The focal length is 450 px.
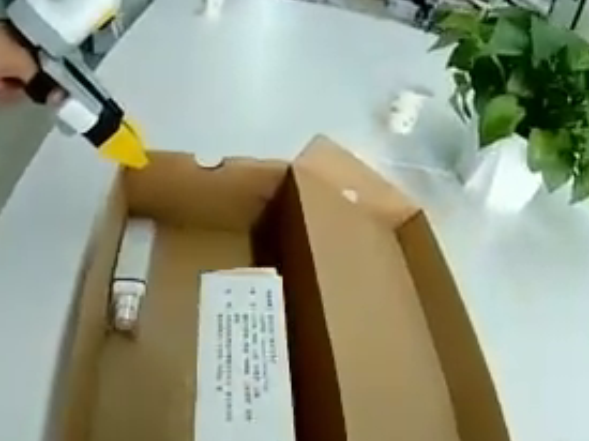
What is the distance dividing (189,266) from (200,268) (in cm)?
1.0

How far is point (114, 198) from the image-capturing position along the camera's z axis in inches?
13.83

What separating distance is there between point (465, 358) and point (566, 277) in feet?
1.10

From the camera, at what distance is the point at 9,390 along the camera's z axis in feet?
0.89

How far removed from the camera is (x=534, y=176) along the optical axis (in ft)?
2.03

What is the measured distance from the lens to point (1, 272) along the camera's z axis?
1.152 feet

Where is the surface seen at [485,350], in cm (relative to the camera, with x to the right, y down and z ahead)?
(20.0, 12.8, 42.6)

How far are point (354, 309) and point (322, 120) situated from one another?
47.1 centimetres

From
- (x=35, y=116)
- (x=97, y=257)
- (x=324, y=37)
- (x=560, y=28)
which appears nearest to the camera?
(x=97, y=257)

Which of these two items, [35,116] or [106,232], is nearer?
[106,232]

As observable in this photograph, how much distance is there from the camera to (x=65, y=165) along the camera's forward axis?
0.49 m

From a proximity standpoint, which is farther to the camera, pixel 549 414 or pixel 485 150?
pixel 485 150

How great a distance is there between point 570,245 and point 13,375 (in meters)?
0.78

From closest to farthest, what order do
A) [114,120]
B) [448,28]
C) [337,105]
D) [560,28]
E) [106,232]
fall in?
1. [106,232]
2. [114,120]
3. [560,28]
4. [448,28]
5. [337,105]

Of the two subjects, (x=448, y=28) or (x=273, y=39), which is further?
(x=273, y=39)

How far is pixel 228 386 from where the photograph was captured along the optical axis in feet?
0.40

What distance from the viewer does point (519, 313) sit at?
486 mm

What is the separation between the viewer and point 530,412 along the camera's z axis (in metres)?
0.38

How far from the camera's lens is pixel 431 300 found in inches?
16.27

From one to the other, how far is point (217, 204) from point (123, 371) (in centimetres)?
18.5

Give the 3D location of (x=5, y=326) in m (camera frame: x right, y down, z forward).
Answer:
(-0.238, 0.083, 0.312)

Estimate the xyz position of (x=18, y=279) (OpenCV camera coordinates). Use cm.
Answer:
(-24.8, 4.8, 35.1)

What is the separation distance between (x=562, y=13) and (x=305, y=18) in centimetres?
525.4
